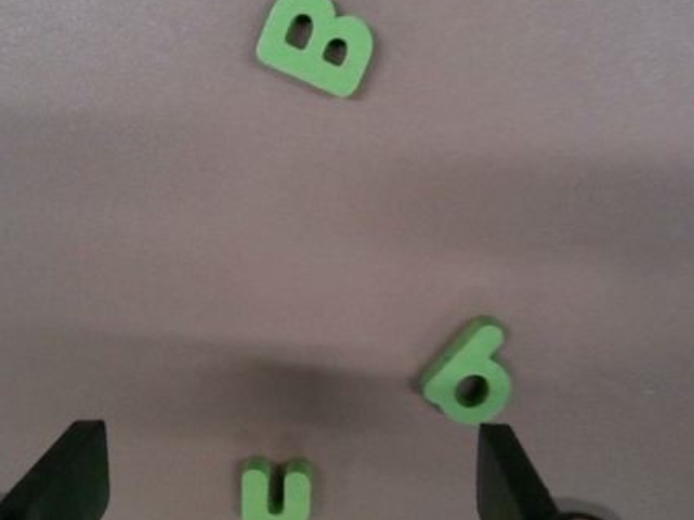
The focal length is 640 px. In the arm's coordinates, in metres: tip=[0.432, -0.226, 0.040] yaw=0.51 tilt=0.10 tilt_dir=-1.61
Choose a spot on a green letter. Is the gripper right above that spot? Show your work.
Green letter: at (332, 61)
Going straight down, the gripper lands at: (308, 380)
Gap right in the picture: about 0.011 m
Gap up in the picture: about 0.103 m
Picture right, in the arm's axes = (cos(yaw), sin(yaw)) = (cos(0.51), sin(0.51)) = (0.873, 0.488)
Picture up, in the arm's axes = (-sin(yaw), cos(yaw)) = (-0.488, 0.873)
Move = gap right * picture right + gap up * picture up = 0.011 * (0.873, 0.488) + 0.103 * (-0.488, 0.873) = (-0.041, 0.095) m
Goal = tip + move = (0.432, -0.226) + (-0.041, 0.095) = (0.391, -0.131) m
Distance to move = sqrt((-0.041)^2 + 0.095^2) = 0.103 m
Lined up (within 0.02 m)? 0.103 >= 0.02, so no
